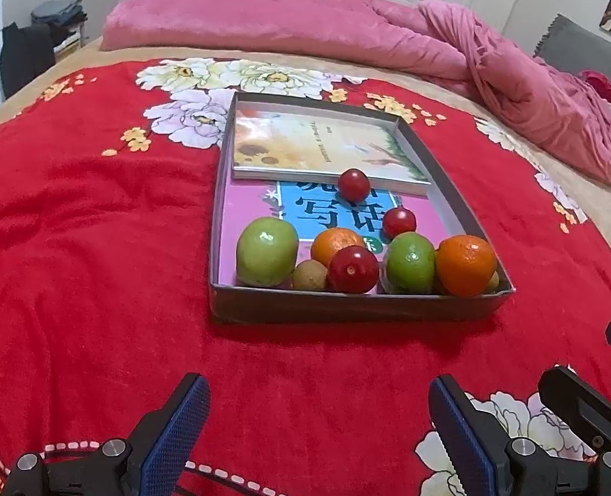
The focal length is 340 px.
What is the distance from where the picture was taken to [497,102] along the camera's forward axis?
0.657 m

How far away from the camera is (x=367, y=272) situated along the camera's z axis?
193 millimetres

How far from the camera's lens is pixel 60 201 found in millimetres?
248

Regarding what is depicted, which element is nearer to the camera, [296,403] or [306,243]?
[296,403]

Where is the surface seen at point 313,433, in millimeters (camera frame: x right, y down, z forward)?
(4, 103, 167)

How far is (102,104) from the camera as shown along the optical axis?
1.184ft

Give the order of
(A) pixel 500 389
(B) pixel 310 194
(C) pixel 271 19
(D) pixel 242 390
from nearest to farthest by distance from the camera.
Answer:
(D) pixel 242 390, (A) pixel 500 389, (B) pixel 310 194, (C) pixel 271 19

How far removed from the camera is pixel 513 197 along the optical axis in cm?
38.3

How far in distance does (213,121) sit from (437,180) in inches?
10.56

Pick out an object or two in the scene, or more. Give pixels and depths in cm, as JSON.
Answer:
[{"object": "red fruit", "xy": [354, 268], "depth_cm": 19.2}, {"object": "shallow grey box", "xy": [357, 308], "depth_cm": 20.5}, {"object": "large orange", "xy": [466, 265], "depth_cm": 19.3}, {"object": "green apple", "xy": [267, 252], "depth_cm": 20.0}]

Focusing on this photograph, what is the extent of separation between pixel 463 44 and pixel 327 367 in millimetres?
923

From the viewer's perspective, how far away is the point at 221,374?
178 millimetres

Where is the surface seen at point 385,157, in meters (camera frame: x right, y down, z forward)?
(0.090, -0.105, 0.369)

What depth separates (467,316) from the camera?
0.236 metres

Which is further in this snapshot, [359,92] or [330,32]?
[330,32]

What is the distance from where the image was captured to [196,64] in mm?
475

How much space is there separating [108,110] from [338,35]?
543 millimetres

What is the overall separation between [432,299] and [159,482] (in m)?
0.188
